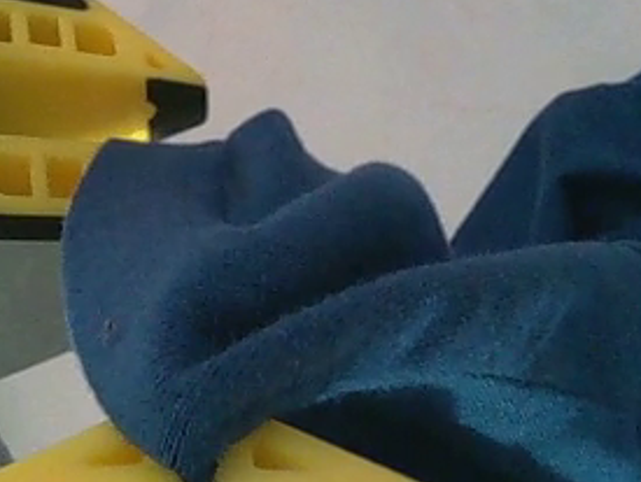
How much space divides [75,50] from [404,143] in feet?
0.86

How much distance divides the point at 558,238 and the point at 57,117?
0.19 meters

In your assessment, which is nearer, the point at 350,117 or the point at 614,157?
the point at 614,157

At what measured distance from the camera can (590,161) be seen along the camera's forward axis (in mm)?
335

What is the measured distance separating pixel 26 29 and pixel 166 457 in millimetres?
147

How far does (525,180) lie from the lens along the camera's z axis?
1.207ft

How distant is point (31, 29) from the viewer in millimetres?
200

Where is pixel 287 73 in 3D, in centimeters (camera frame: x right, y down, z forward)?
(-1.8, -9.3, 50.2)

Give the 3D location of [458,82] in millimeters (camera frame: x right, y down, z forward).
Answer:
(64, -75, 439)

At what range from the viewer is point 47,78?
197 mm

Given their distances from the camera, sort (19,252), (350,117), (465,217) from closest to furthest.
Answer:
(19,252)
(465,217)
(350,117)

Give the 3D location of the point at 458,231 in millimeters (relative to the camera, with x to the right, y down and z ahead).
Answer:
(57, -5, 406)

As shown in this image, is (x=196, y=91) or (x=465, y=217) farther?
(x=465, y=217)

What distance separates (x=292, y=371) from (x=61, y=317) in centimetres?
11.3

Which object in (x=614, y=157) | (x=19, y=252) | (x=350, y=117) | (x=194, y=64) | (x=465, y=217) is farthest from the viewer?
(x=194, y=64)

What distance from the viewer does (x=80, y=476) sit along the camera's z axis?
0.08 metres

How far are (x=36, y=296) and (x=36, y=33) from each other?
0.06 metres

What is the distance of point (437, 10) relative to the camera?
0.46 meters

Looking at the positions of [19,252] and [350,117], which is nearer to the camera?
[19,252]

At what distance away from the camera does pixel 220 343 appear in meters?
0.09

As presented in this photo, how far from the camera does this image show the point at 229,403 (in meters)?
0.08

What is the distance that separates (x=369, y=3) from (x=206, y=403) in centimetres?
43.2

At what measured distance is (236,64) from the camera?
52.7 centimetres
